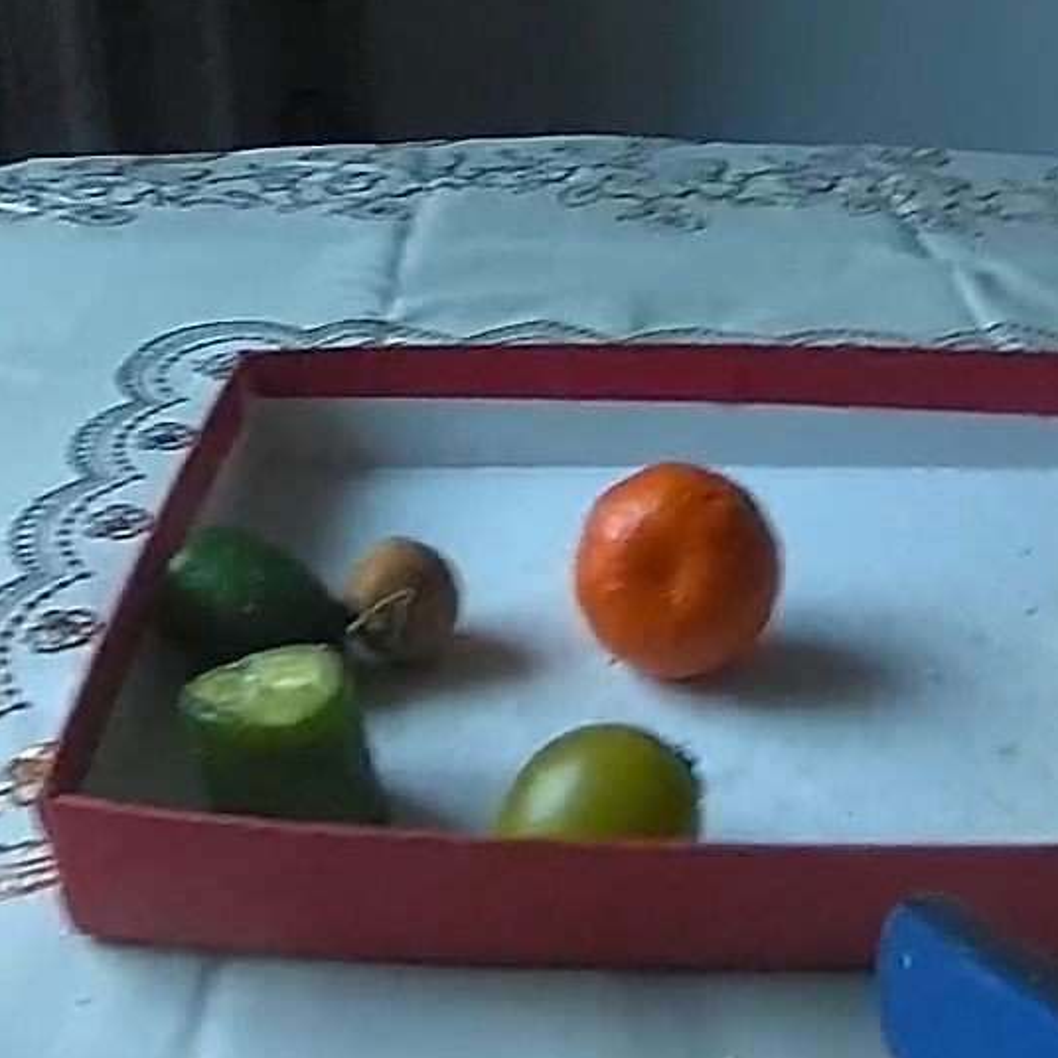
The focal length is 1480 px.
what depth is the round orange mandarin at
In centimetres, please. Tell me briefly.
Answer: The estimated depth of the round orange mandarin from the camera is 28.7 cm.
what depth is the shallow red-walled cardboard tray at
In centimetres, please. Tell me briefly.
Answer: The estimated depth of the shallow red-walled cardboard tray from the camera is 22.3 cm.
teleop here, will the round orange mandarin fit between the pads at 7.2 cm open? (Y/N)
Answer: Y
